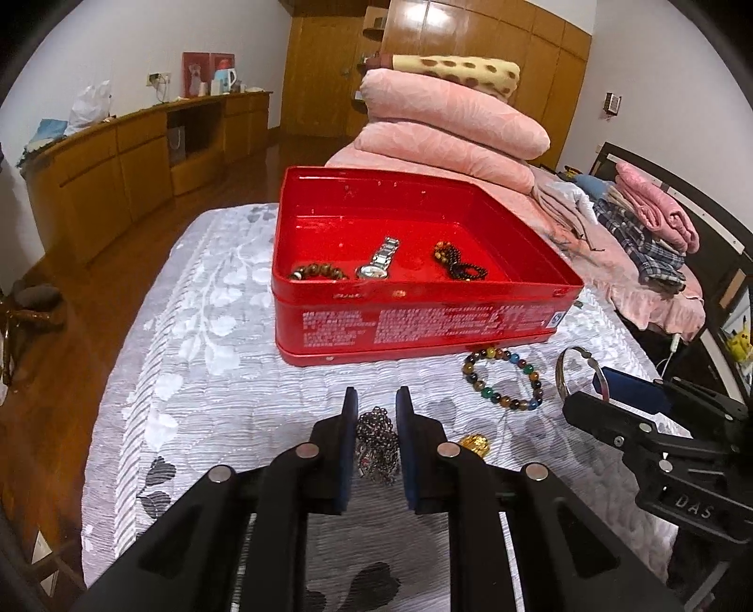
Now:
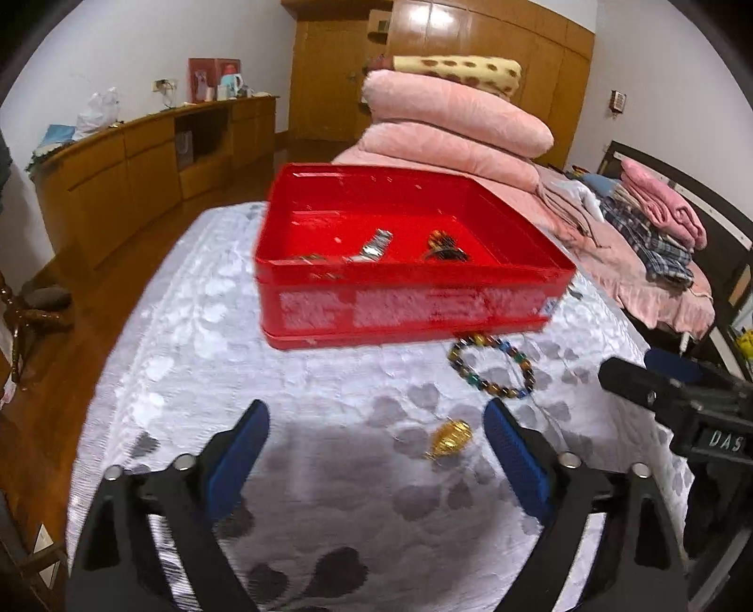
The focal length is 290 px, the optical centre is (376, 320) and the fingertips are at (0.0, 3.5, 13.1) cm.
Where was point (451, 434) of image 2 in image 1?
[470, 448]
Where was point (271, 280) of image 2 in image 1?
[292, 299]
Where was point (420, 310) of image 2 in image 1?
[438, 326]
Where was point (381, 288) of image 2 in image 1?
[402, 306]
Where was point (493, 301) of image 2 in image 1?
[507, 317]
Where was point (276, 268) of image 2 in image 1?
[298, 286]
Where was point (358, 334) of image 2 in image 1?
[377, 350]
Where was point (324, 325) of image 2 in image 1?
[343, 342]
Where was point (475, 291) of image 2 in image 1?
[490, 307]
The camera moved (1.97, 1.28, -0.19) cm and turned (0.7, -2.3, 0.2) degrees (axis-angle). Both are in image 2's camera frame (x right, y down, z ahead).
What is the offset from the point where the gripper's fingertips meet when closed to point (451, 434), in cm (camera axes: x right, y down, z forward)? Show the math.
Match in image 1: (470, 448)
Lens distortion: too large to triangulate
Depth ≈ 15.1 cm
Right of the camera ≈ 4.2 cm
Down from the camera ≈ 6.4 cm
Offset = (right, down, depth) - fingertips = (4.2, 6.4, 15.1) - (0.0, 3.5, 13.1) = (4.2, 2.9, 2.0) cm
Would the fingertips close on that exact spot? no
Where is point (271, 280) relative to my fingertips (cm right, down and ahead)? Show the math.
Match in image 1: (292, 299)
Lens distortion: too large to triangulate
Depth ≈ 14.8 cm
Right of the camera ≈ -5.7 cm
Down from the camera ≈ -2.2 cm
Offset = (right, down, depth) - fingertips = (-5.7, -2.2, 14.8) - (0.0, 3.5, 13.1) = (-5.7, -5.7, 1.7) cm
Would the fingertips close on that exact spot? no
